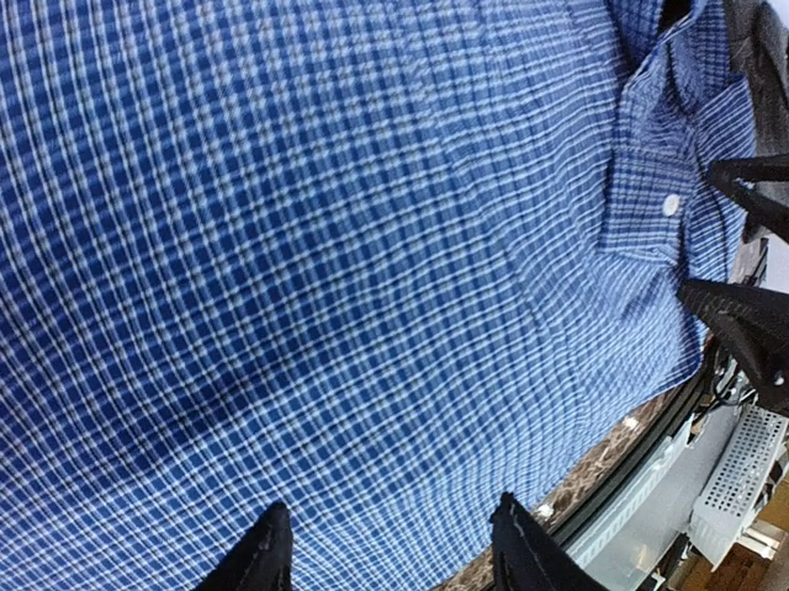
**Question:** Current distance from fingertips to the white button near (672,202)? Reply in plain English.
**Answer:** From the fingertips, the distance to the white button near (672,202) comes to 222 millimetres.

**Question:** How far in front of the tool tip does the blue-check shirt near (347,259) sit along the tool axis, ignoring sideways offset? Reply in plain English.
**Answer:** The blue-check shirt lies ahead of the gripper tips, along the gripper axis, by 61 millimetres.

**Question:** Give the up/down error between the gripper's forward axis and the blue-check shirt, measured in the wrist camera view. Reply in plain English.
**Answer:** The up/down offset of the blue-check shirt from the tool axis, in the gripper's own frame, is 45 millimetres up.

